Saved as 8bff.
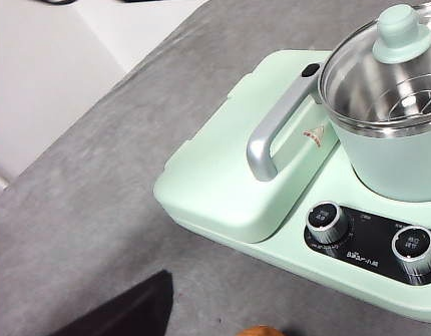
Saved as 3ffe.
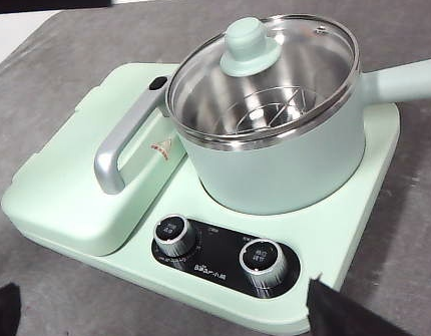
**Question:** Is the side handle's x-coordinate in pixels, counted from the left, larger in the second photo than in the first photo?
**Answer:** No

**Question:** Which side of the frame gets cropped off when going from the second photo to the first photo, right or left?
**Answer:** Right

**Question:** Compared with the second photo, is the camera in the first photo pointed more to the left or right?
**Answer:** Left

